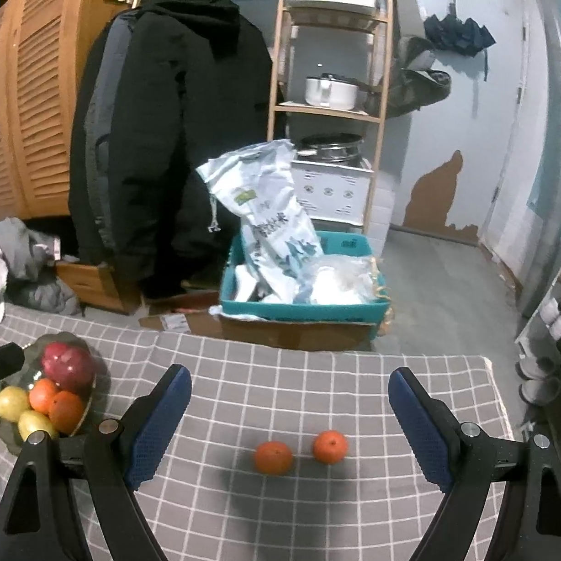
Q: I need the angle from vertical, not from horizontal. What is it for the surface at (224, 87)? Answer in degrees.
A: 28
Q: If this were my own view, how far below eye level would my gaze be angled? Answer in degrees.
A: 40
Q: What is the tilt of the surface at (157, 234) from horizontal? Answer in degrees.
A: 84
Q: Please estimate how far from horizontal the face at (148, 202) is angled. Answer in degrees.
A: 76
